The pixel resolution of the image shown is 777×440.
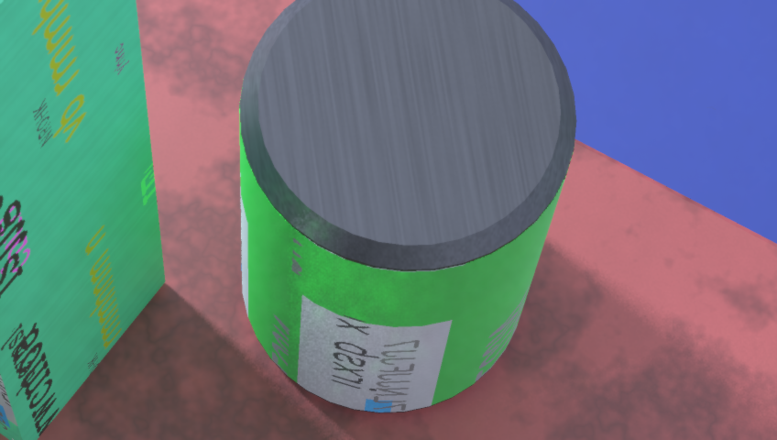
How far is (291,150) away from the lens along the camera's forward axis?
1.558 feet

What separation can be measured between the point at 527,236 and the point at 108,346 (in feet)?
0.45

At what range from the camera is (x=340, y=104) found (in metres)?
0.48

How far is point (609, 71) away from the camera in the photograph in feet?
4.91

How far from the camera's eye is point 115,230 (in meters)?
0.51

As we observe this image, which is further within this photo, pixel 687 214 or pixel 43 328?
pixel 687 214

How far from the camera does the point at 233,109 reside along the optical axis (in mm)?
599

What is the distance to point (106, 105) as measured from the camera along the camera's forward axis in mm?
456

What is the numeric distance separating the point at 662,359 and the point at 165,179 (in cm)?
14.0

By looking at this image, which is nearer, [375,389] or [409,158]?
[409,158]

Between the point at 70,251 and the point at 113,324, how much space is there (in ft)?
0.23

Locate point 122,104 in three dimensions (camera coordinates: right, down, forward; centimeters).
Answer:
(-5.6, -2.4, 46.4)

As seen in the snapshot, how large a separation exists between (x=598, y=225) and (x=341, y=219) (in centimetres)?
13.9

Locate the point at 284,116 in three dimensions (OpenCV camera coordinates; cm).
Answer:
(-2.2, -2.2, 47.8)

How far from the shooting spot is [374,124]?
0.48 m

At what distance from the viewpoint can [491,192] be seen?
474mm

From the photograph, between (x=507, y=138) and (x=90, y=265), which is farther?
(x=90, y=265)

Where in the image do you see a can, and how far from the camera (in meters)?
(398, 191), 0.473 meters
